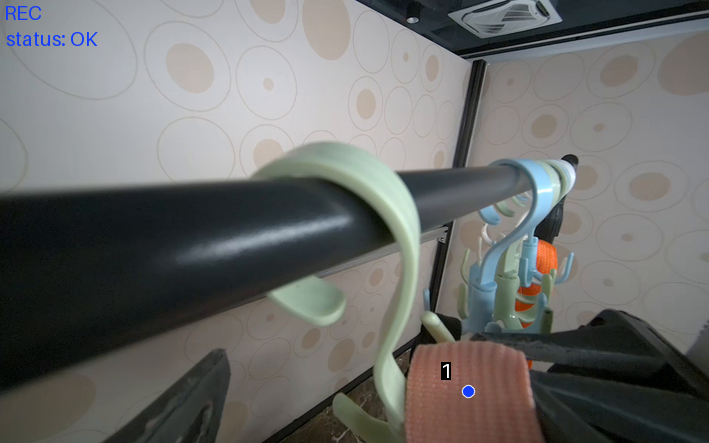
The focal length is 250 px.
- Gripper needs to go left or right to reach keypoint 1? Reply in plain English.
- Right, judging by the image.
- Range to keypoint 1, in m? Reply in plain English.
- Maybe 0.072 m.
